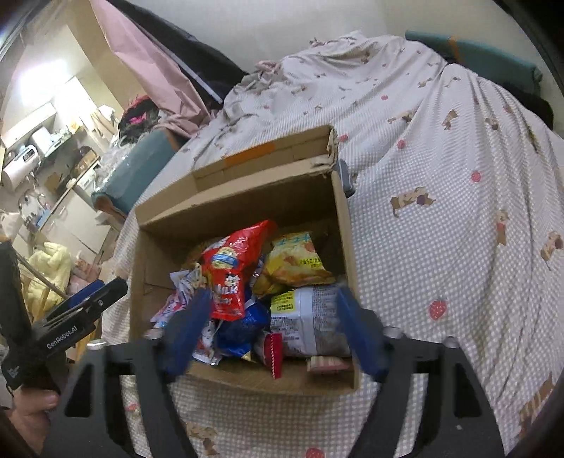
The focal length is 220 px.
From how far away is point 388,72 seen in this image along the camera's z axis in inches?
21.01

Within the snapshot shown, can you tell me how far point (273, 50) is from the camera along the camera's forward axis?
1033 millimetres

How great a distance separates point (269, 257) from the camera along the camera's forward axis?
0.701ft

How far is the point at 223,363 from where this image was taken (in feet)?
0.675

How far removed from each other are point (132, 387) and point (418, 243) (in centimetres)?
51.3

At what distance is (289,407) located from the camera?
183 millimetres

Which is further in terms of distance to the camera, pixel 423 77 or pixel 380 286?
pixel 423 77

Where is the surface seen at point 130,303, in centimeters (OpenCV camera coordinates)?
(-19.8, 9.5, 24.2)

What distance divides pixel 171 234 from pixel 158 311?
0.120 metres

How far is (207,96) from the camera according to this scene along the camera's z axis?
1.013 metres

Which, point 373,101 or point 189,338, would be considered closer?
point 189,338

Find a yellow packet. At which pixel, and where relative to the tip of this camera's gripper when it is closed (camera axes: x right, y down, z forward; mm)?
(296, 261), offset (20, -12, 72)

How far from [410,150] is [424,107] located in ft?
0.580

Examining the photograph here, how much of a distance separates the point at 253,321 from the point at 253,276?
45mm

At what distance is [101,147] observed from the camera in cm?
205.0

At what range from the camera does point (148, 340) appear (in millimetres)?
70

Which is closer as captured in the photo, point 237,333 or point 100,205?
point 237,333

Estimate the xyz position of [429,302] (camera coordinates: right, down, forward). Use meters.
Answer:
(0.172, 0.075, 0.186)

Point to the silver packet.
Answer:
(310, 317)
